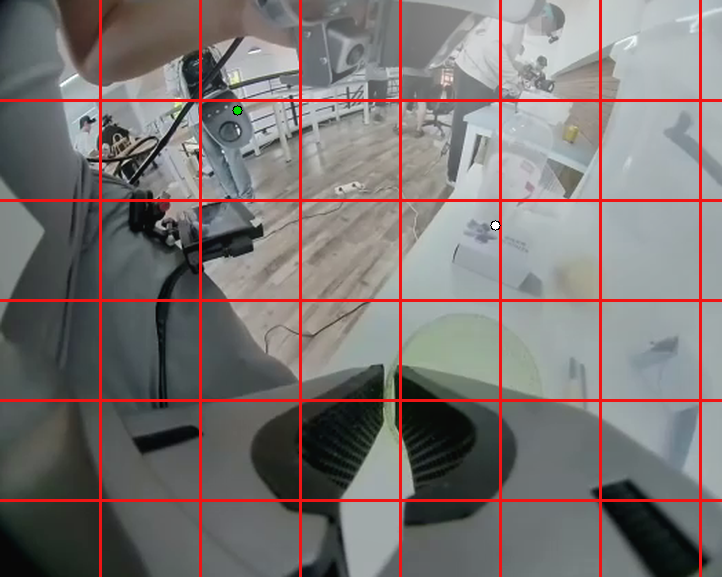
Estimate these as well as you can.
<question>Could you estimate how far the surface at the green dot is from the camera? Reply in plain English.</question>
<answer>Around 1232 millimeters.</answer>
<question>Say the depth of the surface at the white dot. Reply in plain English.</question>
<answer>Close to 222 millimeters.</answer>
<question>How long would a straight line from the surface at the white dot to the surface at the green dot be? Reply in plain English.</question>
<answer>Estimated: 2049 millimeters.</answer>
